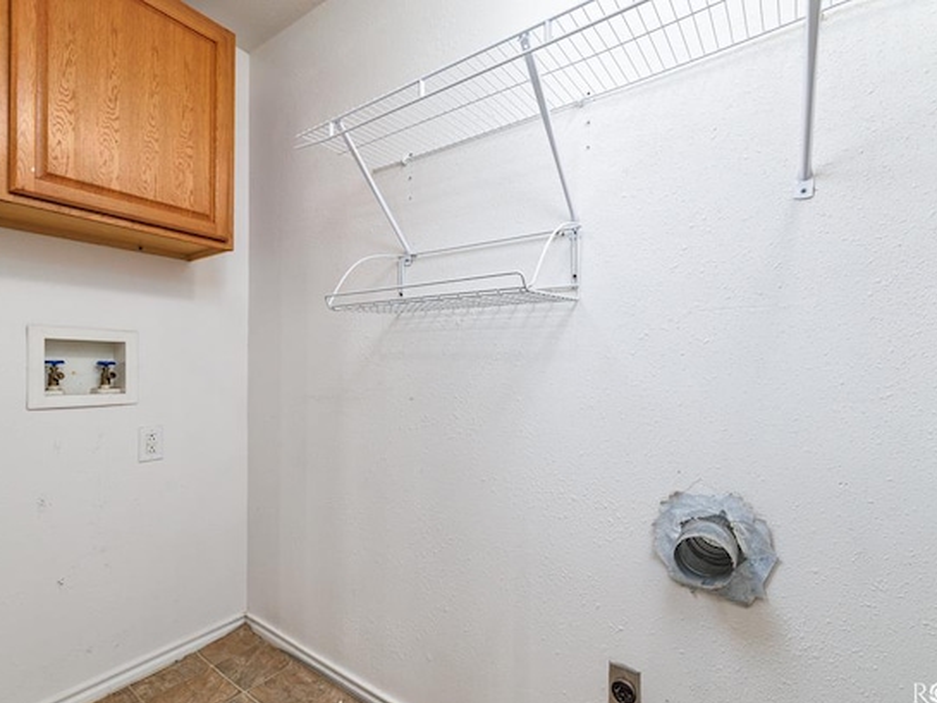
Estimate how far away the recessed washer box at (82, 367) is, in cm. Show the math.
Edges: (26, 366), (138, 366)
Physical span ~ 35.9 cm
Apparent span = 138 - 26 = 112 px
Focal length ~ 470 px
Distance = focal length * physical span / apparent span = 470 * 35.9 / 112 = 150.7 cm
